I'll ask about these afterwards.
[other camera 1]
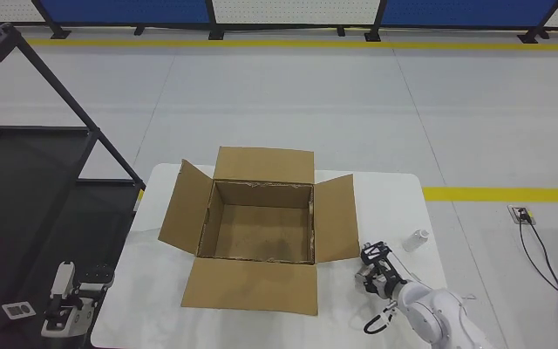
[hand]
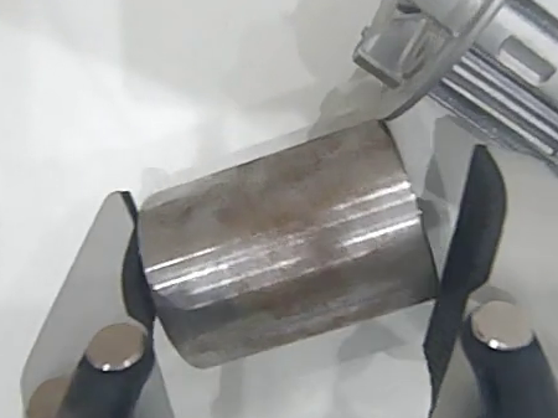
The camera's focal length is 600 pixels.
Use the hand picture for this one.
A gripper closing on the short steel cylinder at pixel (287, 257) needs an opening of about 47 mm.
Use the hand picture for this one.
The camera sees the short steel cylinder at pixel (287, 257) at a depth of 104 mm.
